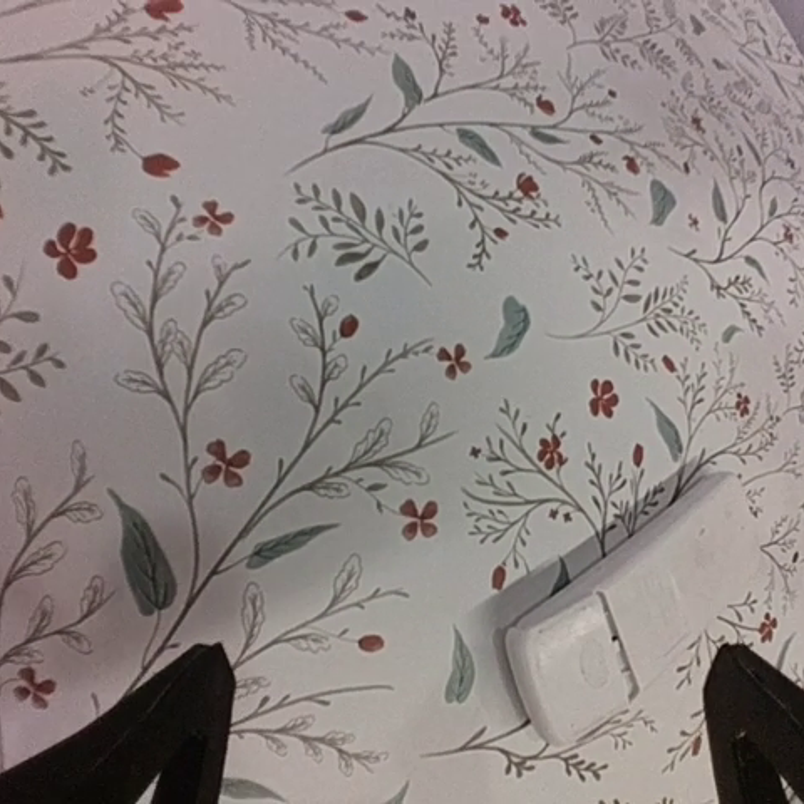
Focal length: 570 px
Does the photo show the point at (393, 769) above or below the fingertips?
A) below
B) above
A)
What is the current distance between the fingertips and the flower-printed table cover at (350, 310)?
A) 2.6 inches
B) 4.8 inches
B)
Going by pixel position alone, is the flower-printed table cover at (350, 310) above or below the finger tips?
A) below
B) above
B)
